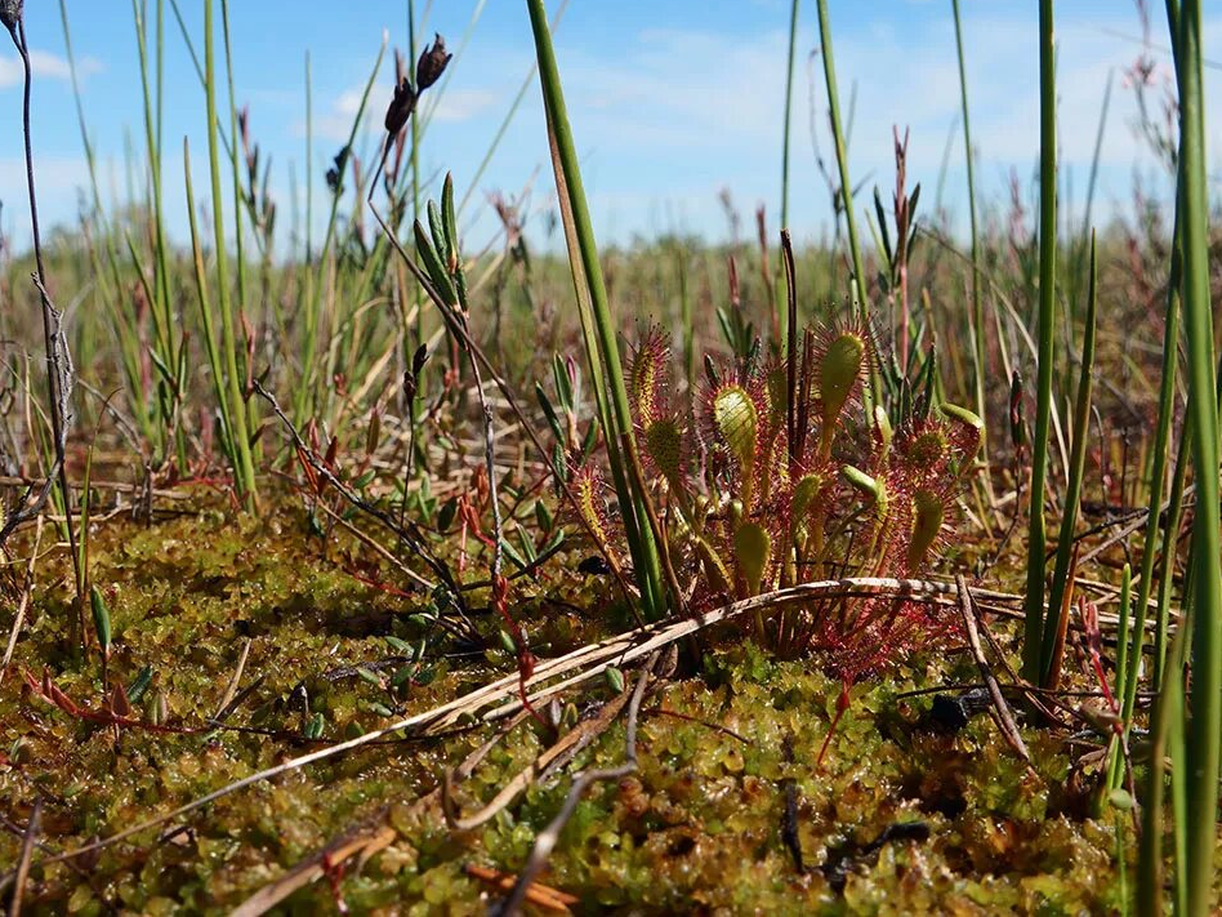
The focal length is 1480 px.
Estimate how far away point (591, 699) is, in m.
0.27
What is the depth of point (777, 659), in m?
0.28
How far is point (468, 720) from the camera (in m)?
0.26
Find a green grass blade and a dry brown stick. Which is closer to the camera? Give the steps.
Green grass blade: pixel (832, 90), depth ≈ 32.4 cm
Dry brown stick: pixel (563, 671), depth ≈ 27.4 cm
Compare the depths: 27.4 < 32.4
Answer: dry brown stick
